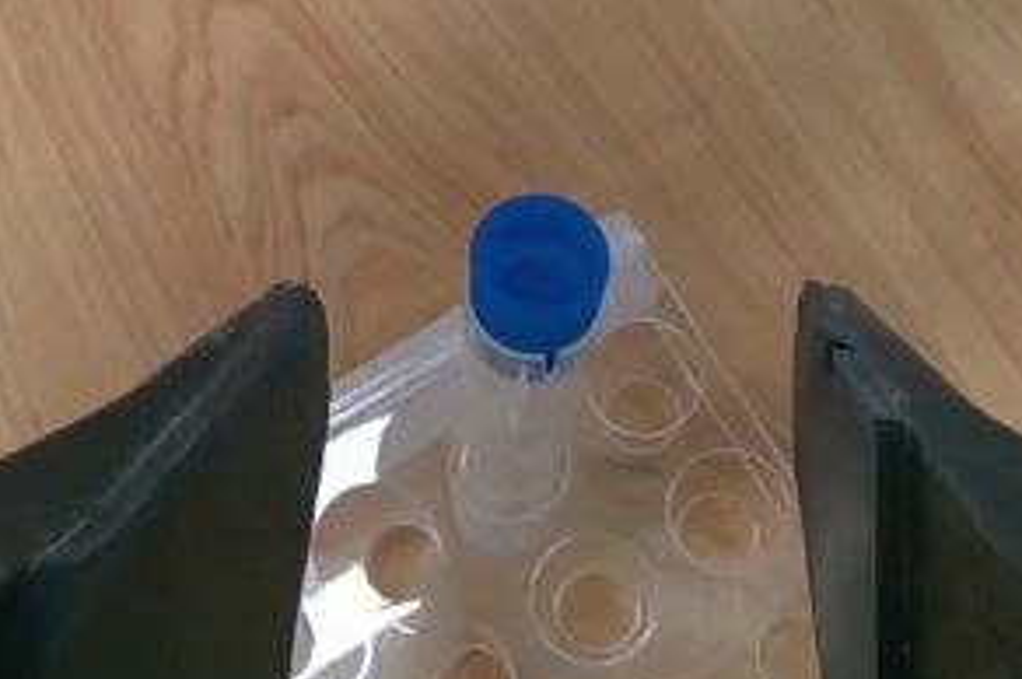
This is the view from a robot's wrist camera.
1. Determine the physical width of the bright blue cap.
~0.012 m
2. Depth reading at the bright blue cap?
~0.135 m
